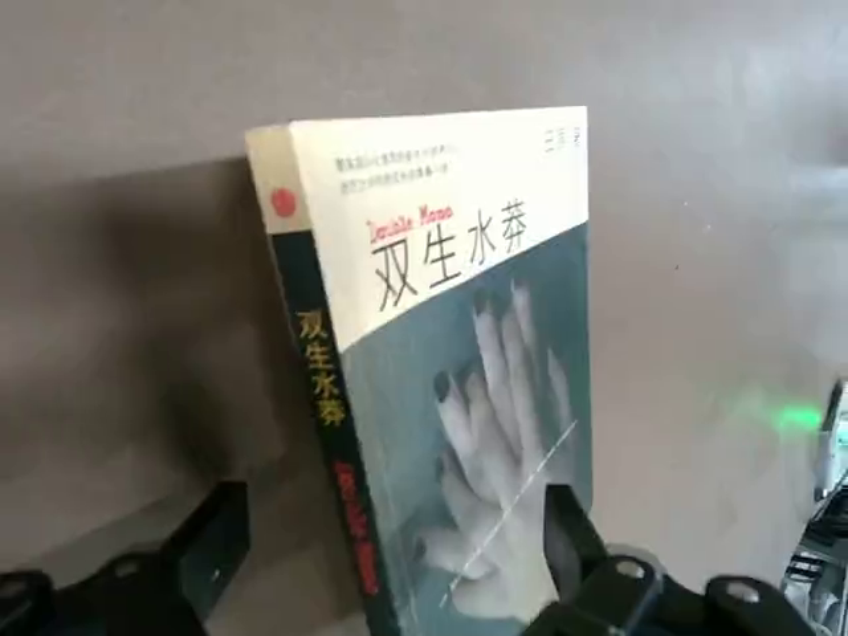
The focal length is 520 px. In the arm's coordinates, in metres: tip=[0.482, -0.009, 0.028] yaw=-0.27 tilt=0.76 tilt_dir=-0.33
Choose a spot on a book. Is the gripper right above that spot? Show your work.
Book: pixel (452, 345)
Spot straight below the gripper: (399, 492)
Offset right in the picture ≈ 0.018 m
Offset up in the picture ≈ 0.043 m
Picture right, in the arm's axes = (cos(yaw), sin(yaw)) = (cos(-0.27), sin(-0.27)) = (0.964, -0.267)
Picture up, in the arm's axes = (-sin(yaw), cos(yaw)) = (0.267, 0.964)
Move = offset right · picture right + offset up · picture up = 0.018 · (0.964, -0.267) + 0.043 · (0.267, 0.964) = (0.029, 0.037) m
New position = tip + move = (0.482, -0.009) + (0.029, 0.037) = (0.511, 0.028) m
Length of the move = √(0.029² + 0.037²) = 0.047 m
Lined up (within 0.02 m)? 0.047 ≥ 0.02, so no
